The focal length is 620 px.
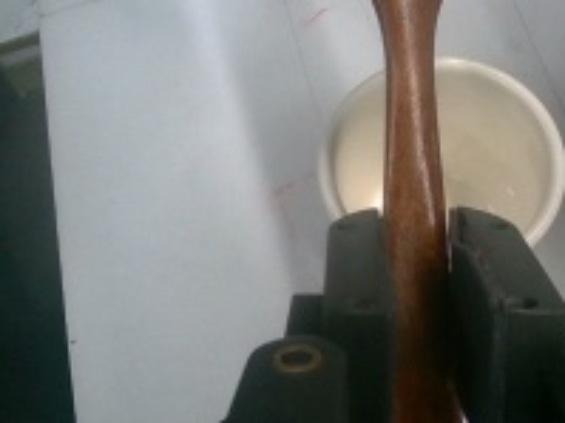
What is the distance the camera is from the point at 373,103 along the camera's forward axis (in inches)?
6.70

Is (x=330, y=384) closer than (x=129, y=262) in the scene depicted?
Yes

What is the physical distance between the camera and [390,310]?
0.238 feet

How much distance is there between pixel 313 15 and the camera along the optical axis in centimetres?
26.6

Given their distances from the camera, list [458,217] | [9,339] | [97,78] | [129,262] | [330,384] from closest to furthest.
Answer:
[330,384] → [458,217] → [129,262] → [97,78] → [9,339]

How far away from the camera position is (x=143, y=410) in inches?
8.52

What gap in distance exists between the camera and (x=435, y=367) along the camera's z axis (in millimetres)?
87

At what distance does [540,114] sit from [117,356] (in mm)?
162

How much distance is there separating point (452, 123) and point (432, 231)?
0.102m

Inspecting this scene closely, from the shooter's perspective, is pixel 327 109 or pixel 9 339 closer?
pixel 327 109

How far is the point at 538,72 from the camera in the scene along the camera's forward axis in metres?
0.236

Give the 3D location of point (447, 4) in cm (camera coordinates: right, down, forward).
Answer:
(7.0, -8.8, 25.6)

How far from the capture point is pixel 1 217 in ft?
1.117

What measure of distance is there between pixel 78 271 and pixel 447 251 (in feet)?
0.581

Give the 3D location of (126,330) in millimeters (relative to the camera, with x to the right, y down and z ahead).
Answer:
(-55, 43, 228)

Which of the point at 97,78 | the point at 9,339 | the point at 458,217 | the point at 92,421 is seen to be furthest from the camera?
the point at 9,339

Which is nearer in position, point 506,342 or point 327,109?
point 506,342

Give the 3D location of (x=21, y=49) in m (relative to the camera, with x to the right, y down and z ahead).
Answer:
(-0.382, -0.240, 0.976)

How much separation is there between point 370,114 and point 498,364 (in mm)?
110

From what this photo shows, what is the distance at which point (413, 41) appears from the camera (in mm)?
112

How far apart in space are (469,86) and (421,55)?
6.4 cm

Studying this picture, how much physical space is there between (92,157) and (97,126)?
0.014m

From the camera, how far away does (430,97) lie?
108 mm
